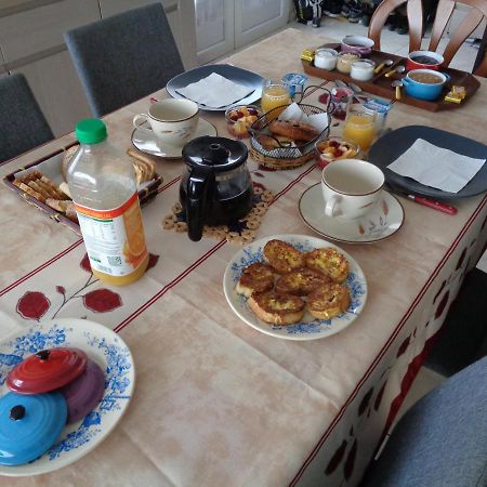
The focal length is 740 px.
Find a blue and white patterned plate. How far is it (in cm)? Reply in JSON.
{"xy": [308, 320], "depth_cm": 111.6}
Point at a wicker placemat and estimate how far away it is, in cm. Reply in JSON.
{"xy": [231, 229], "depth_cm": 127.6}
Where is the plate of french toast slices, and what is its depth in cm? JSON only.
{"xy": [294, 287], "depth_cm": 114.5}
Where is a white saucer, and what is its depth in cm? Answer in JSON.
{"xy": [352, 227], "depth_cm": 127.1}
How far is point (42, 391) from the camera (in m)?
0.980
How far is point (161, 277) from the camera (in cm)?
119.2
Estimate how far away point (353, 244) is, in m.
1.241
